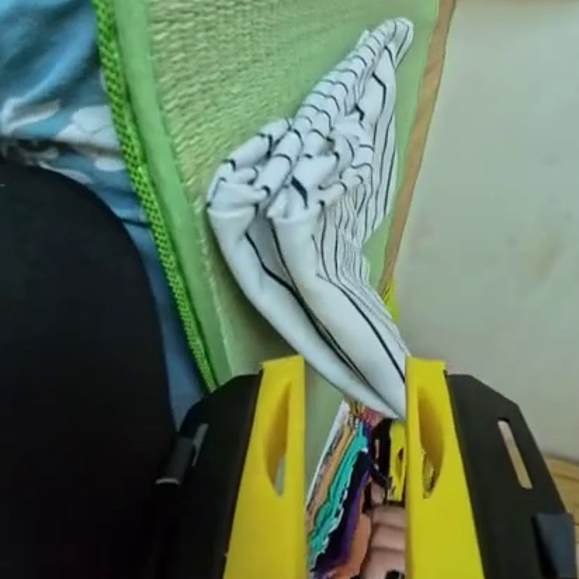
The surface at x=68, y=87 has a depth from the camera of 4 in.
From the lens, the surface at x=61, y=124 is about 4 in away.
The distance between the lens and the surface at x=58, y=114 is 4 in.
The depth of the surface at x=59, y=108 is 4 in.
